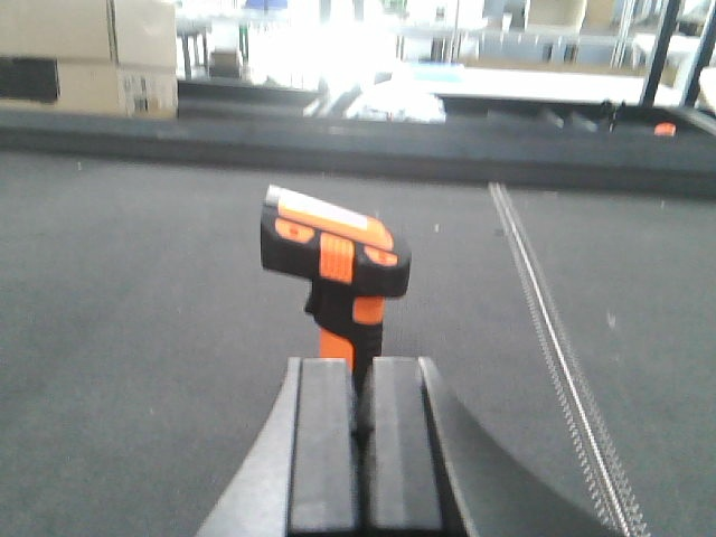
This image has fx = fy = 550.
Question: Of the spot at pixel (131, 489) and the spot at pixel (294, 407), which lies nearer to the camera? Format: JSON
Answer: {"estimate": "spot at pixel (294, 407)"}

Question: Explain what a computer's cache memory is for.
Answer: Cache memory keeps frequently used data close to the processor so it can be reached quickly.

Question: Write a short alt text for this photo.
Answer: A black and orange handheld device stands upright on a dark surface in front of a robot gripper.

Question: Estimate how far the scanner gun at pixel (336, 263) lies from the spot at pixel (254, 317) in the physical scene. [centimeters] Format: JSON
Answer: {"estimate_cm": 25}

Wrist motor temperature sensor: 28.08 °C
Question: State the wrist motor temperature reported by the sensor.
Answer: The wrist motor temperature is 28.08 °C.

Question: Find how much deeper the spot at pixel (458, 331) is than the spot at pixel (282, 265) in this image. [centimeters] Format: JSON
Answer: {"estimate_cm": 22}

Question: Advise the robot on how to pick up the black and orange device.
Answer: Grip it gently by the handle

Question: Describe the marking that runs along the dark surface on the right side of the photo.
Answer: A thin, pale, speckled line

